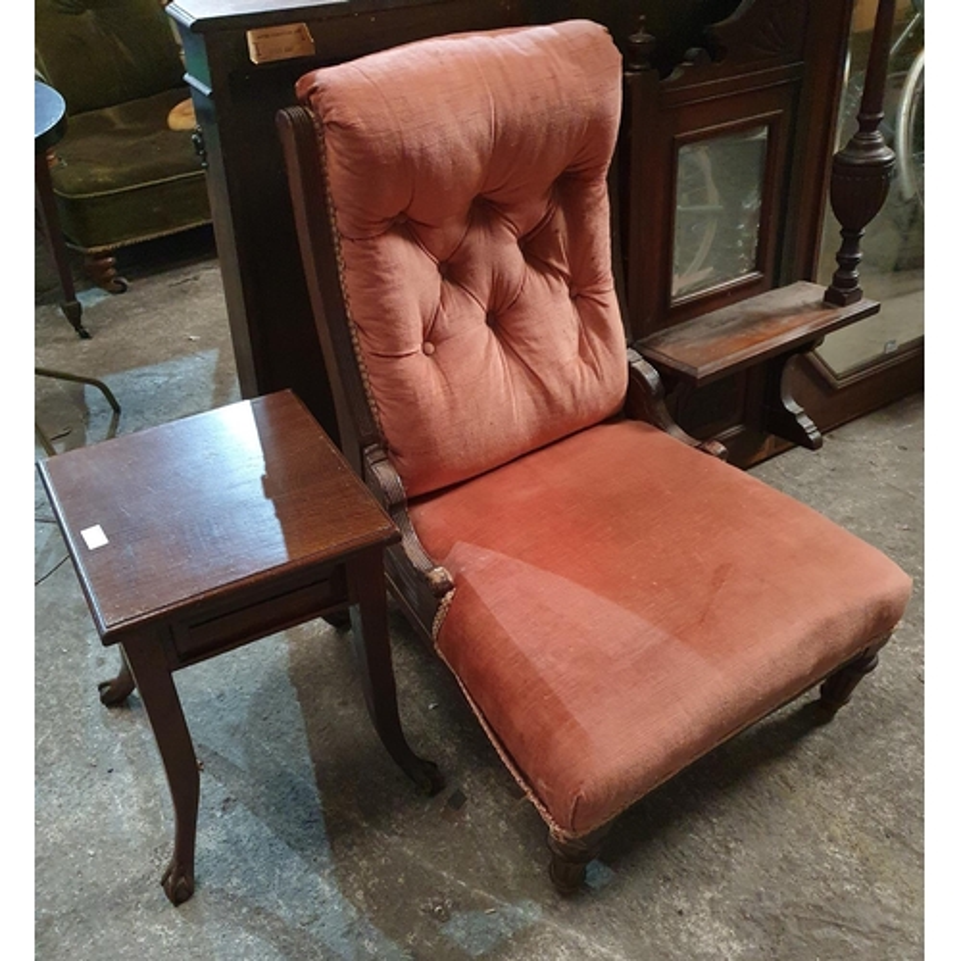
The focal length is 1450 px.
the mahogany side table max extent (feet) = 1.8
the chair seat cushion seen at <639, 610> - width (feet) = 1.8
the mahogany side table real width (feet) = 1.2
